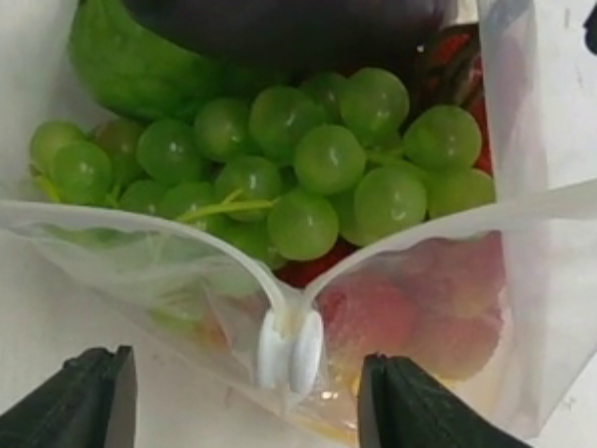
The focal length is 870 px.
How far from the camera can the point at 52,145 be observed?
0.26 meters

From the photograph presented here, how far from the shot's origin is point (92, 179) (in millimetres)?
258

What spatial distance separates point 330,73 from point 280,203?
0.04 metres

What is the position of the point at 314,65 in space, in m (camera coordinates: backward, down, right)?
(-0.224, -0.040, 0.004)

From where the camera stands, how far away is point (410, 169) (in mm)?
228

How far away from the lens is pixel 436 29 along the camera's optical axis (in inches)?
9.92

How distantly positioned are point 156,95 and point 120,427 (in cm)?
13.1

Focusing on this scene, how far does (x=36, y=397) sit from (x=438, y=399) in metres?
0.05

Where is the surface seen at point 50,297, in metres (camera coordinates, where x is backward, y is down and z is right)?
(-0.326, 0.028, -0.094)

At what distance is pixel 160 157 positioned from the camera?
9.87 inches

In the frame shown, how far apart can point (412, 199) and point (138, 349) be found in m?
0.16

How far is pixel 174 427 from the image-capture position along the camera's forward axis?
1.141ft

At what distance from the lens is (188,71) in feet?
0.79

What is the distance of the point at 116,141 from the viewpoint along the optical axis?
0.27 meters

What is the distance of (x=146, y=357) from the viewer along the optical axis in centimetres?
34.4

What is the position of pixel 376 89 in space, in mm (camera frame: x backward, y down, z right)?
(-229, -35, 20)
